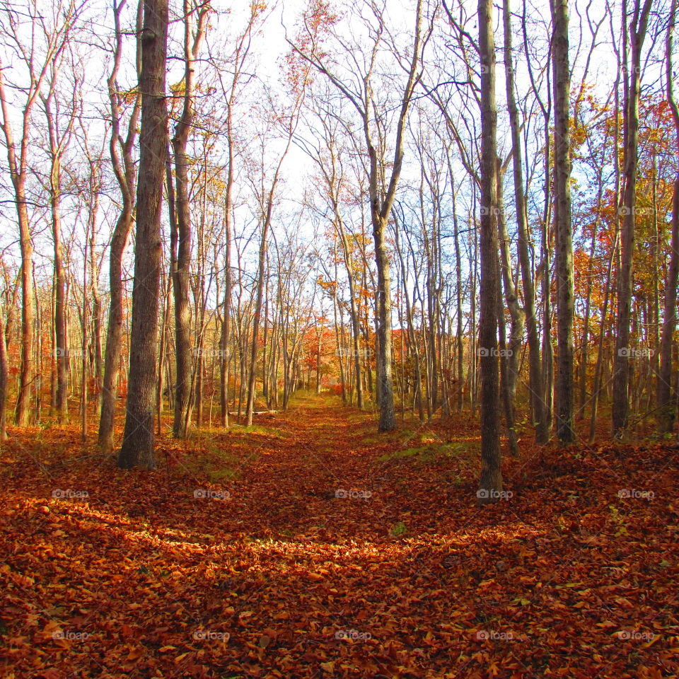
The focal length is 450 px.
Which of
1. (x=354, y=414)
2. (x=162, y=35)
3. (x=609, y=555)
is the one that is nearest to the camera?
(x=609, y=555)

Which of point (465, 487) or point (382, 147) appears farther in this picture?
point (382, 147)

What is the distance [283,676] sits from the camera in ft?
10.2

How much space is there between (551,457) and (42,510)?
23.5 feet

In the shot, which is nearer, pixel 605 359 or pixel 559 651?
pixel 559 651

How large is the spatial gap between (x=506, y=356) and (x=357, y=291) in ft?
64.7

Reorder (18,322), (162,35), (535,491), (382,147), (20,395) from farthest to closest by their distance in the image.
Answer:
1. (18,322)
2. (382,147)
3. (20,395)
4. (162,35)
5. (535,491)

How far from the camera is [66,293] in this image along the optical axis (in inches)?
724

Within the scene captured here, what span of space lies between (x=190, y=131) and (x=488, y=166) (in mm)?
8615

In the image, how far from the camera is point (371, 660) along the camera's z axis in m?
3.23

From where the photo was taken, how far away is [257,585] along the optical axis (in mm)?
4383

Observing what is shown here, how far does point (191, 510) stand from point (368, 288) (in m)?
20.5

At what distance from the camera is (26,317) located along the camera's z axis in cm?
1228

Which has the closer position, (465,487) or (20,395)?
(465,487)

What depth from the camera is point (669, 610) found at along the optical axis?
11.0 ft

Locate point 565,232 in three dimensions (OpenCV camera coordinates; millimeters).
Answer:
(4012, -1902, 8039)

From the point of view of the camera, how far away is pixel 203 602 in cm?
404

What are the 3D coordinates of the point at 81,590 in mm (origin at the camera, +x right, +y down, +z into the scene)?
(-2254, 2198, 3959)

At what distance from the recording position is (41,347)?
23.8 meters

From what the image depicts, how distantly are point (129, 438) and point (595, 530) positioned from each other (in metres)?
6.98

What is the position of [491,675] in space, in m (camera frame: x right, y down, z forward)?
(1.00, 2.21, 2.98)

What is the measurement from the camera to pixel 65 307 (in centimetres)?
1838

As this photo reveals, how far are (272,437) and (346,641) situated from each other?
37.7 ft
